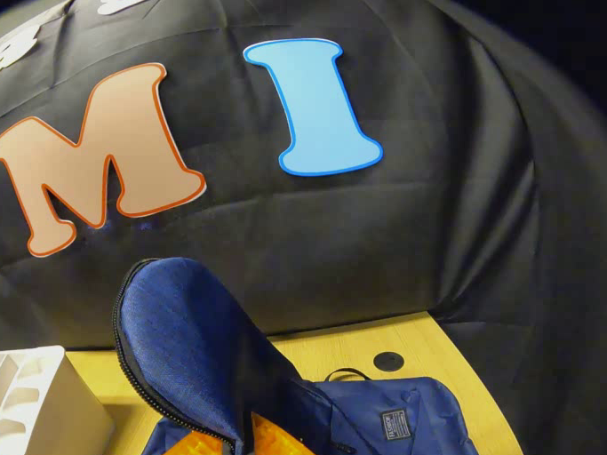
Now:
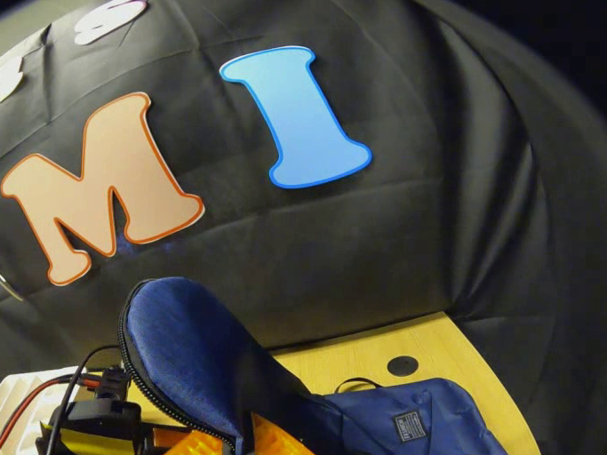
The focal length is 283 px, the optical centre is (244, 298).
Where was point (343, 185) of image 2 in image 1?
[350, 178]
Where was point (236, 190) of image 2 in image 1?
[242, 171]
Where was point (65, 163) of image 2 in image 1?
[63, 129]
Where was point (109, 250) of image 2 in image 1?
[98, 221]
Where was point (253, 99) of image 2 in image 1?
[274, 83]
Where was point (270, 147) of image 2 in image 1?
[283, 132]
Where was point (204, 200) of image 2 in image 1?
[207, 177]
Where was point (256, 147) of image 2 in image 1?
[268, 130]
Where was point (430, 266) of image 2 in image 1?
[421, 266]
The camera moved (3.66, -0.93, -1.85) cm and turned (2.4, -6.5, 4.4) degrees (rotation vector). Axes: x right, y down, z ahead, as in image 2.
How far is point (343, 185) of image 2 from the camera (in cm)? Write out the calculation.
Same point in image 1: (350, 178)
Lens distortion: too large to triangulate
Depth ~ 38.1 cm
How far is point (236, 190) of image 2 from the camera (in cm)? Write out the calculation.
Same point in image 1: (242, 171)
Lens distortion: too large to triangulate
Depth ~ 40.0 cm
